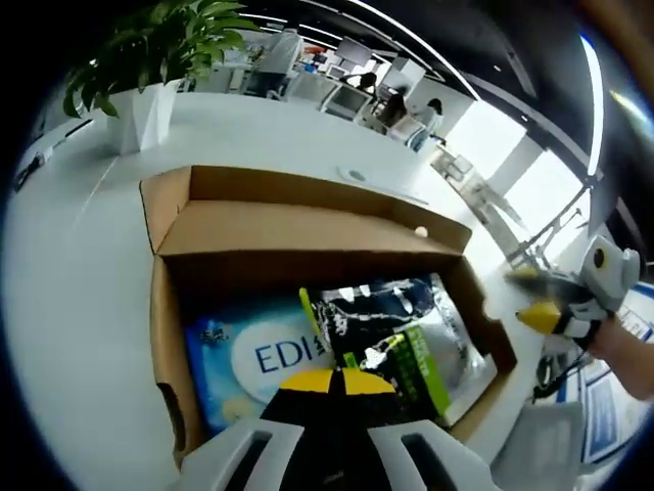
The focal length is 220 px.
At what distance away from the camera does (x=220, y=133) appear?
13.31 inches

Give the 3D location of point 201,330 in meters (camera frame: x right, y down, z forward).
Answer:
(-0.090, 0.042, 0.119)

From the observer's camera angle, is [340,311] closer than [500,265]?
Yes

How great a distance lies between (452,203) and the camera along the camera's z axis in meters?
0.710

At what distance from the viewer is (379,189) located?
453 millimetres

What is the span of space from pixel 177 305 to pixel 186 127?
17.81 inches

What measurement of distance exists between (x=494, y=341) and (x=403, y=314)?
144mm

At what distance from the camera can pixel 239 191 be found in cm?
21.9

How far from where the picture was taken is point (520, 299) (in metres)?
0.539

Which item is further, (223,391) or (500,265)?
(500,265)

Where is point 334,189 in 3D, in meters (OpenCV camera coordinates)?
(-0.004, -0.106, 0.281)

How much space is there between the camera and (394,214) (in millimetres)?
333

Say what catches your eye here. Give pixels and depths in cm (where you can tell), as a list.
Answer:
- green label (412,336): 14.8 cm
- open cardboard shoe box (170,307): 8.5 cm
- blue packet (251,354): 12.4 cm
- potted plant (153,71)

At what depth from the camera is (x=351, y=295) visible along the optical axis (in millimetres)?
152

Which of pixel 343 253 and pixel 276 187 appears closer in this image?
pixel 343 253

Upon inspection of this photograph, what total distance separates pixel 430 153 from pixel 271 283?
464.4 centimetres

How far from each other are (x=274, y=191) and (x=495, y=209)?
247.3cm

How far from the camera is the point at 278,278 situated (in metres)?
0.137
